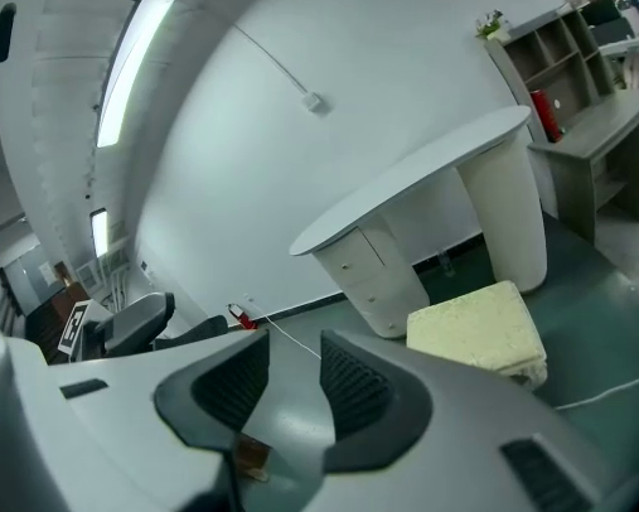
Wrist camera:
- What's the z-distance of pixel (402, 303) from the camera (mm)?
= 922
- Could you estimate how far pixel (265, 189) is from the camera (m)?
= 1.257
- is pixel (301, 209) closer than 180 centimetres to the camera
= Yes.
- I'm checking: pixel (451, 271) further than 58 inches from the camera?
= No.
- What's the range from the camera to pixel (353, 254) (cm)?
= 79.1
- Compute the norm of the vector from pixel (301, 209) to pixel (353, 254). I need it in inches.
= 24.9
